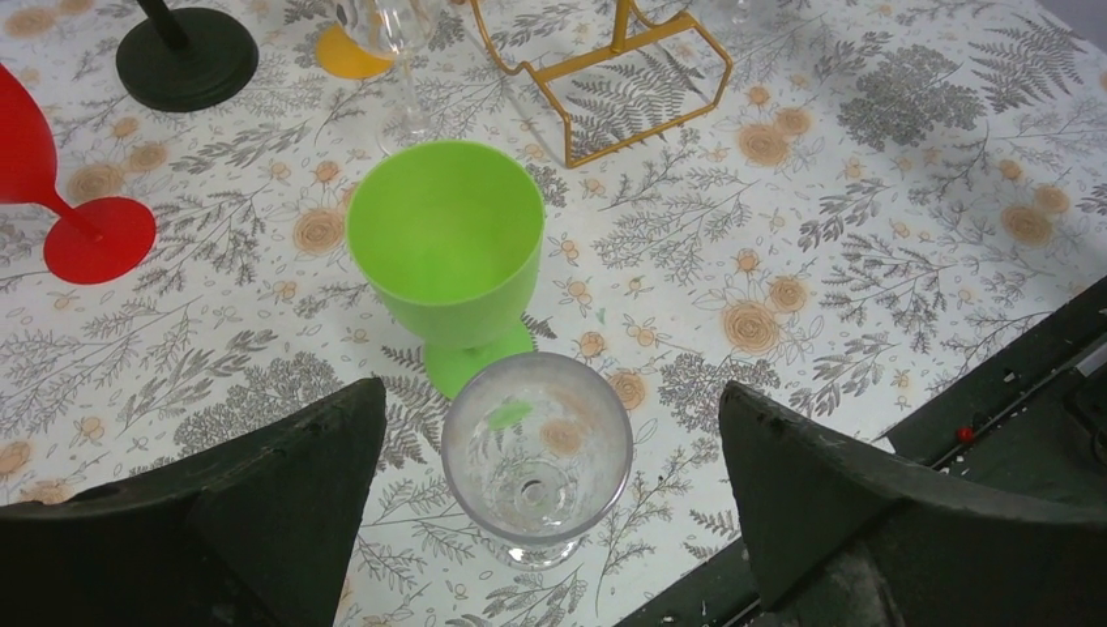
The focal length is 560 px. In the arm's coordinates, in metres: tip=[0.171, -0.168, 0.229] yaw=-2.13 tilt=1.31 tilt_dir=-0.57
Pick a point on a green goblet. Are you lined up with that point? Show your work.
Green goblet: pixel (448, 212)
Spot straight below the gripper: (545, 407)
Gap right in the image ≈ -0.049 m
Gap up in the image ≈ 0.123 m
Image right, in the arm's axes = (cos(yaw), sin(yaw)) = (cos(-2.13), sin(-2.13)) = (-0.531, -0.848)
Image up, in the arm's axes = (-sin(yaw), cos(yaw)) = (0.848, -0.531)
Move = gap right · image right + gap up · image up = -0.049 · (-0.531, -0.848) + 0.123 · (0.848, -0.531) = (0.130, -0.024) m
Target = tip + move = (0.171, -0.168) + (0.130, -0.024) = (0.301, -0.192) m
Length of the move = √(0.130² + (-0.024)²) = 0.132 m
Lined up (within 0.02 m)? 0.132 ≥ 0.02, so no
